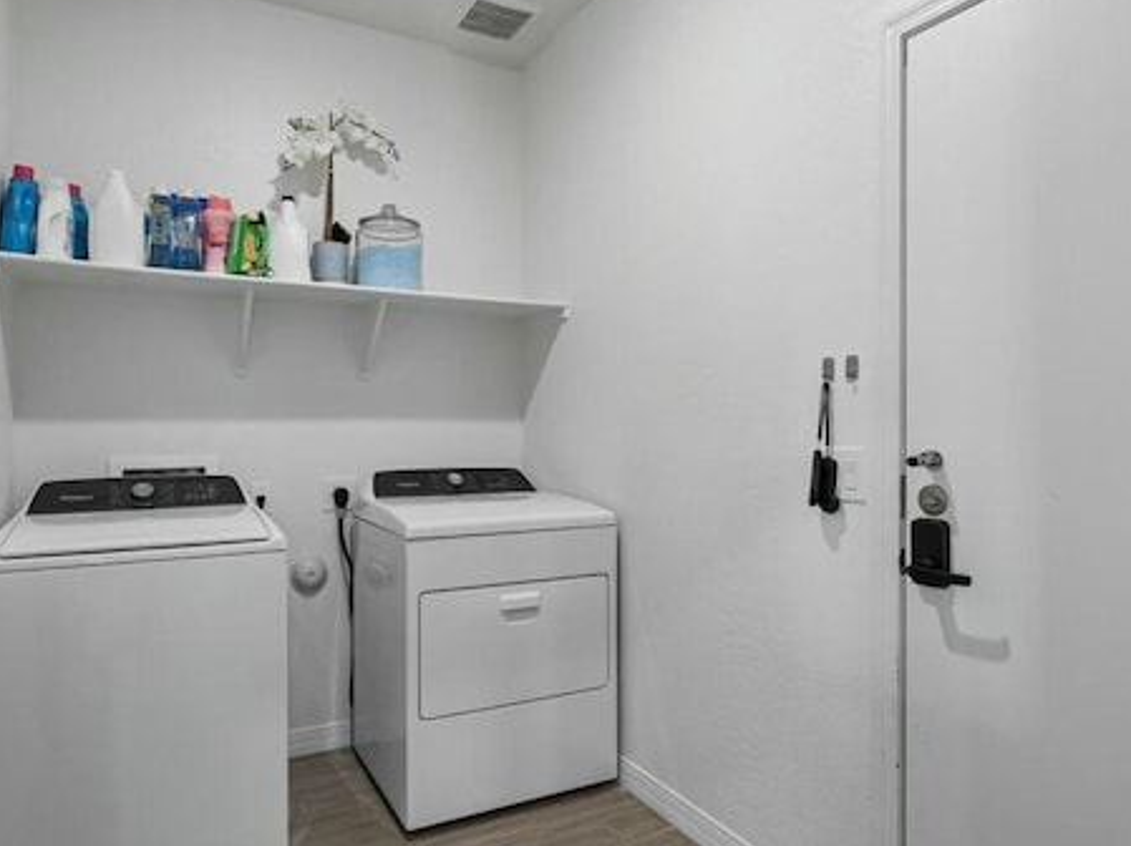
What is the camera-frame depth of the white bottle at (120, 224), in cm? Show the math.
Opposite edges: (117, 169), (117, 267)
Real size across the line of sight ~ 28.5 cm
Apparent size = 267 - 169 = 98 px
Focal length ~ 750 px
Depth = focal length * real size / apparent size = 750 * 28.5 / 98 = 218.1 cm
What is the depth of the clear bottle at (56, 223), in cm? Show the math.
Opposite edges: (58, 177), (53, 259)
Real size across the line of sight ~ 22.5 cm
Apparent size = sqrt((58 - 53)**2 + (259 - 177)**2) = 82 px
Depth = focal length * real size / apparent size = 750 * 22.5 / 82 = 205.8 cm
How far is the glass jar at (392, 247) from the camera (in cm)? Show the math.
Opposite edges: (388, 203), (388, 289)
Real size across the line of sight ~ 29.4 cm
Apparent size = 289 - 203 = 86 px
Depth = focal length * real size / apparent size = 750 * 29.4 / 86 = 256.4 cm
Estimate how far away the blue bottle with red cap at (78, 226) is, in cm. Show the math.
Opposite edges: (78, 184), (81, 260)
Real size across the line of sight ~ 22.0 cm
Apparent size = sqrt((81 - 78)**2 + (260 - 184)**2) = 76 px
Depth = focal length * real size / apparent size = 750 * 22.0 / 76 = 217.1 cm
